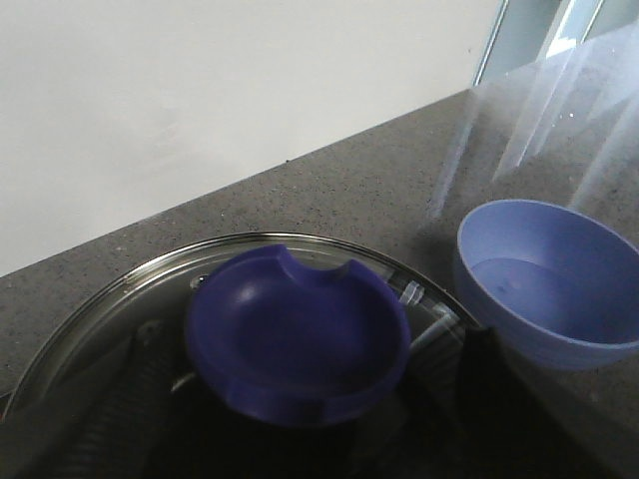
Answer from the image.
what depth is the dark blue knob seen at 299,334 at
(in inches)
~5.5 inches.

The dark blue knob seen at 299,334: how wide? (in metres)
~0.060 metres.

